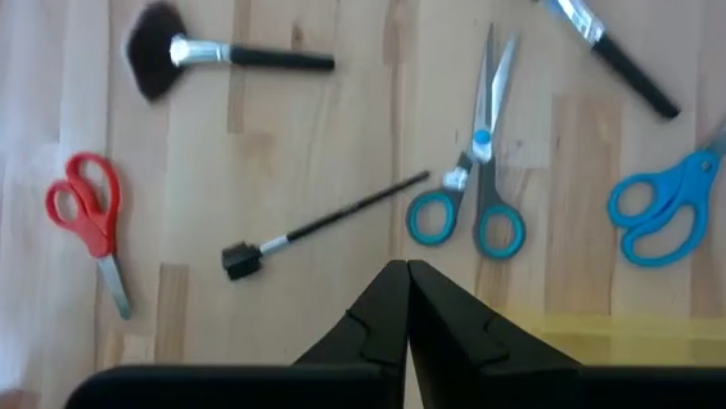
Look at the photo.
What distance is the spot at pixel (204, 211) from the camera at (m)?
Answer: 0.294 m
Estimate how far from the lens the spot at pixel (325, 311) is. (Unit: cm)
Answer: 28.1 cm
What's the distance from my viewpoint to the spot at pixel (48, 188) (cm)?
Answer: 31.1 cm
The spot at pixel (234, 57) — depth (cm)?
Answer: 28.6 cm
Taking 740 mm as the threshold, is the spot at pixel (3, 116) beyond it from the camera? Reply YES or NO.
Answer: NO
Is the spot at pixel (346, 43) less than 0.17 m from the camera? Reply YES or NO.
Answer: NO
